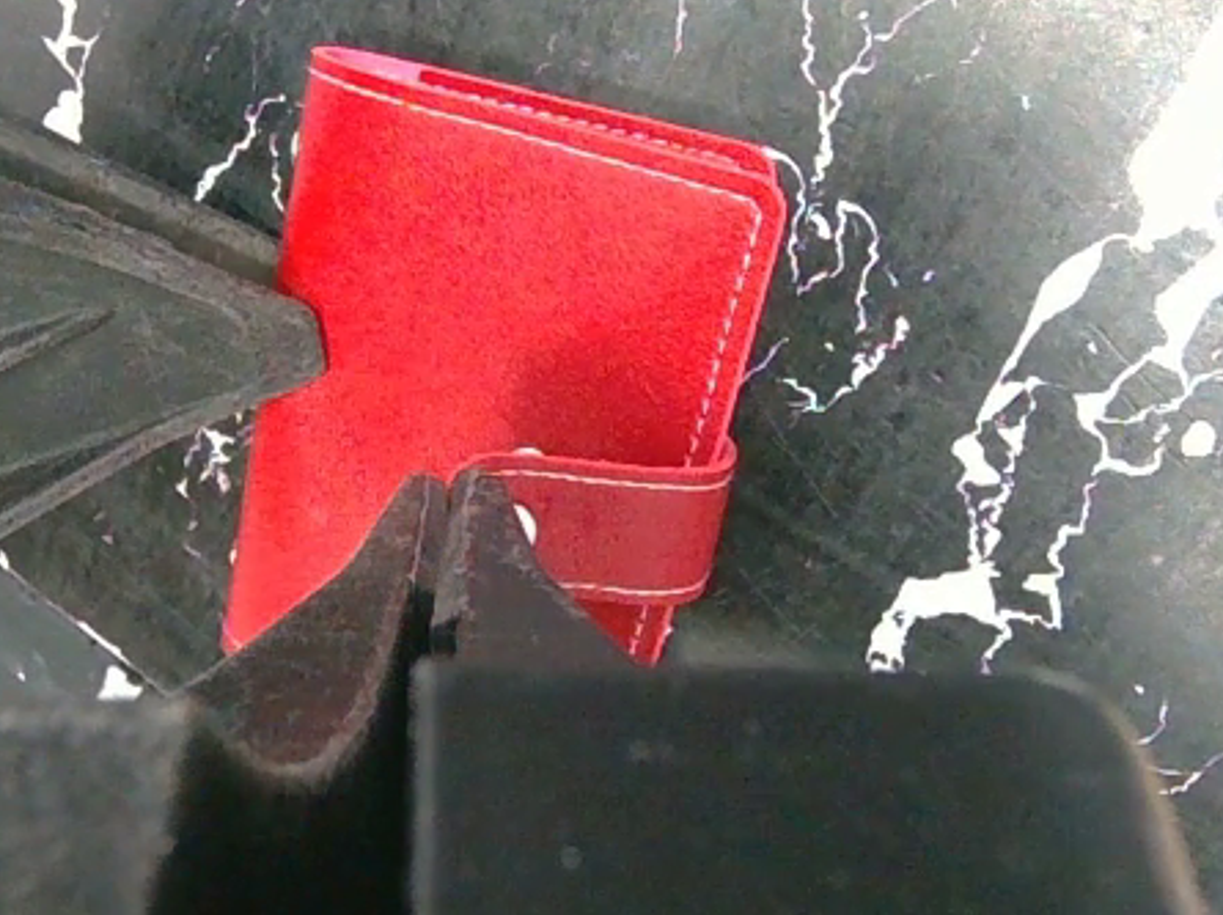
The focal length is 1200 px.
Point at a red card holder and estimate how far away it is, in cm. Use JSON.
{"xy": [529, 237], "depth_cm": 16.7}
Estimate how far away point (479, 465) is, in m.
0.16
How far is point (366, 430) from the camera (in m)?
0.19
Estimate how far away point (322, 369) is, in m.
0.19
